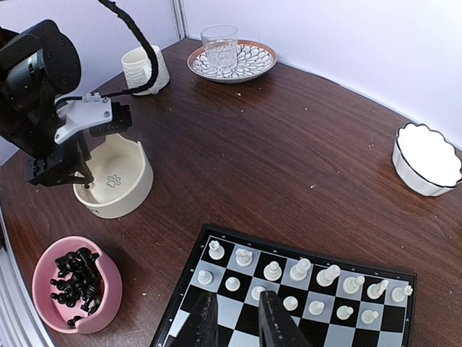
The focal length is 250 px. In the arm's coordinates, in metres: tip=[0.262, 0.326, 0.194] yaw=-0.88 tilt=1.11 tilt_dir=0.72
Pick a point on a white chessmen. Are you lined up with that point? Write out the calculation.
White chessmen: pixel (299, 271)
Going straight down, the gripper lands at: (249, 326)
Gap right in the image ≈ 0.053 m
Gap up in the image ≈ 0.051 m
Image right, in the arm's axes = (cos(yaw), sin(yaw)) = (cos(-0.88), sin(-0.88)) = (0.637, -0.771)
Image up, in the arm's axes = (-sin(yaw), cos(yaw)) = (0.771, 0.637)
Move = gap right · image right + gap up · image up = 0.053 · (0.637, -0.771) + 0.051 · (0.771, 0.637) = (0.073, -0.008) m
Target = tip + move = (0.262, 0.326) + (0.073, -0.008) = (0.335, 0.318) m
Distance to move = √(0.073² + (-0.008)²) = 0.073 m
Lined up (within 0.02 m)? 0.073 ≥ 0.02, so no
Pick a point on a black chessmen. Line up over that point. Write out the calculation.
Black chessmen: pixel (82, 287)
Going straight down, the gripper lands at: (249, 326)
Gap right in the image ≈ -0.203 m
Gap up in the image ≈ 0.028 m
Image right, in the arm's axes = (cos(yaw), sin(yaw)) = (cos(-0.88), sin(-0.88)) = (0.637, -0.771)
Image up, in the arm's axes = (-sin(yaw), cos(yaw)) = (0.771, 0.637)
Move = gap right · image right + gap up · image up = -0.203 · (0.637, -0.771) + 0.028 · (0.771, 0.637) = (-0.108, 0.174) m
Target = tip + move = (0.262, 0.326) + (-0.108, 0.174) = (0.154, 0.500) m
Distance to move = √((-0.108)² + 0.174²) = 0.205 m
Lined up to begin with (within 0.02 m)? 0.205 ≥ 0.02, so no
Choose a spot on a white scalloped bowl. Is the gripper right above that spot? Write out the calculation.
White scalloped bowl: pixel (427, 163)
Going straight down, the gripper lands at: (249, 326)
Gap right in the image ≈ 0.328 m
Gap up in the image ≈ 0.209 m
Image right, in the arm's axes = (cos(yaw), sin(yaw)) = (cos(-0.88), sin(-0.88)) = (0.637, -0.771)
Image up, in the arm's axes = (-sin(yaw), cos(yaw)) = (0.771, 0.637)
Move = gap right · image right + gap up · image up = 0.328 · (0.637, -0.771) + 0.209 · (0.771, 0.637) = (0.370, -0.120) m
Target = tip + move = (0.262, 0.326) + (0.370, -0.120) = (0.632, 0.206) m
Distance to move = √(0.370² + (-0.120)²) = 0.389 m
Lined up (within 0.02 m)? 0.389 ≥ 0.02, so no
